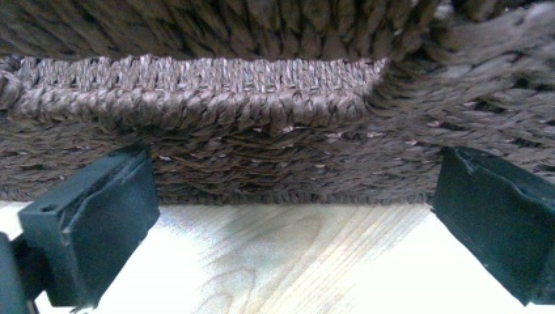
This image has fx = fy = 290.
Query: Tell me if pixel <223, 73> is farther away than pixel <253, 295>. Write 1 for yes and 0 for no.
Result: 1
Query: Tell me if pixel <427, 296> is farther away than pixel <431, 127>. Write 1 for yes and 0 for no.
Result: 1
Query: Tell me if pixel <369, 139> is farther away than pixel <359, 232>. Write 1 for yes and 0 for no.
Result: 0
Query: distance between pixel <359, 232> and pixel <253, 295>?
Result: 54 mm.
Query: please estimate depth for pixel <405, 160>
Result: 87 mm.
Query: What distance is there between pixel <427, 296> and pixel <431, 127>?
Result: 85 mm.
